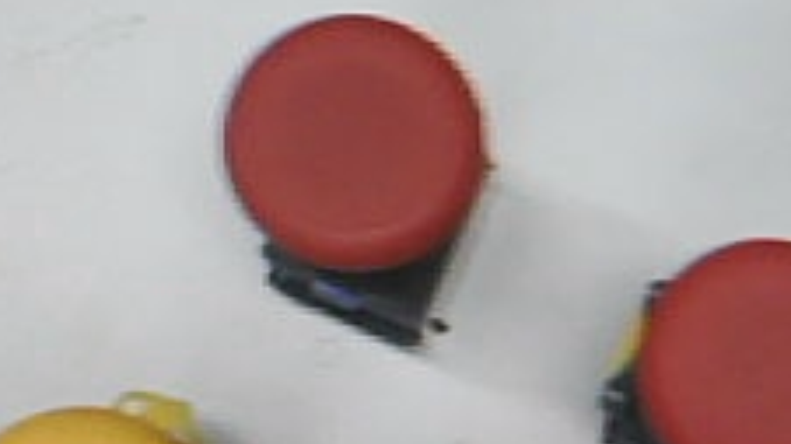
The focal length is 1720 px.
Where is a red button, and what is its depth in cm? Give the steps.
Position in the image: (351, 134)
Edges: (225, 143), (481, 143)
Size in the image = 481 − 225 = 256 px
Real size ≈ 3.6 cm
Depth = focal length × real size ÷ size in the image = 1720 × 3.6 ÷ 256 = 24.2 cm
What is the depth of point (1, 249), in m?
0.315
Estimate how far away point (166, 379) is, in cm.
31.1
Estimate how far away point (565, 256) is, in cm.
31.9
